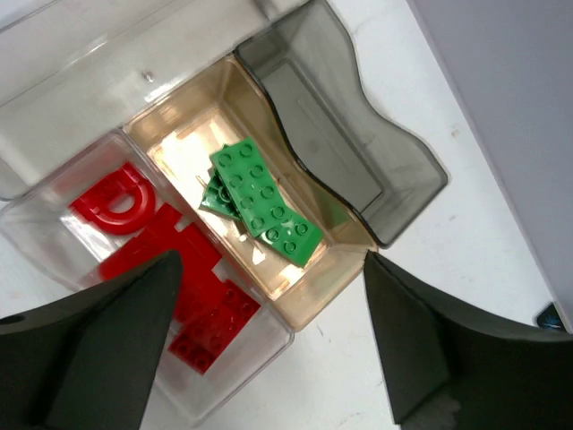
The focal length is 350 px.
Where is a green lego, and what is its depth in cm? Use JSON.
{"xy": [239, 165], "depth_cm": 24.1}
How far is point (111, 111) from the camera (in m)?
0.252
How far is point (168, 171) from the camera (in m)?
0.262
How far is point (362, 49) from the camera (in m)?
0.310
